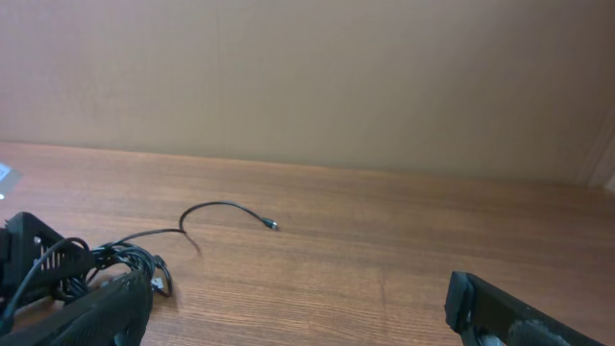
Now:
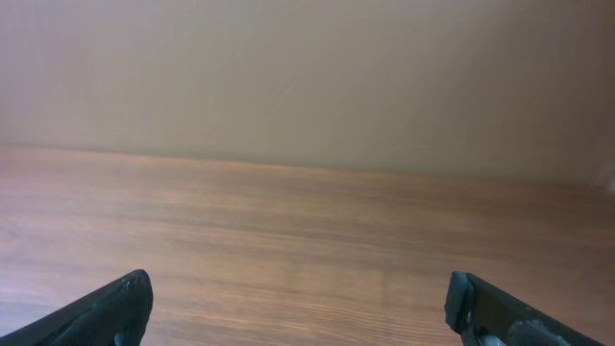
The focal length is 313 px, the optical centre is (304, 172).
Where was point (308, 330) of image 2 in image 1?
[306, 327]
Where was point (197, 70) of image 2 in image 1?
[196, 67]
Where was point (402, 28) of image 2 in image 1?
[401, 26]
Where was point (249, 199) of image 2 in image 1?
[247, 196]
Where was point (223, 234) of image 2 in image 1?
[221, 232]
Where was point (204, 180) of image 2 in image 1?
[202, 177]
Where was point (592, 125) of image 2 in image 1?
[590, 125]
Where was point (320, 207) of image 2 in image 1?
[318, 204]
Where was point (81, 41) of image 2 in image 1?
[78, 37]
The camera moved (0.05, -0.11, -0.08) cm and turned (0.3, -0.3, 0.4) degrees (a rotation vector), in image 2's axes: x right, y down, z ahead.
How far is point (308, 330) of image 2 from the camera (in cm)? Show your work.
In image 1: (306, 327)
Lens distortion: small
Corrected for the turn = (306, 327) rotated by (-0.3, 0.3, -0.4) degrees = (309, 329)
Disparity in x = 309 - 308 = 1 px, too small to triangulate
Depth ≈ 29.3 cm
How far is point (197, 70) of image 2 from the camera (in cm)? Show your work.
In image 1: (196, 67)
Lens distortion: small
Corrected for the turn = (196, 67) rotated by (-0.3, 0.3, -0.4) degrees = (197, 70)
Disparity in x = 197 - 197 = 0 px, too small to triangulate
Depth ≈ 58.9 cm
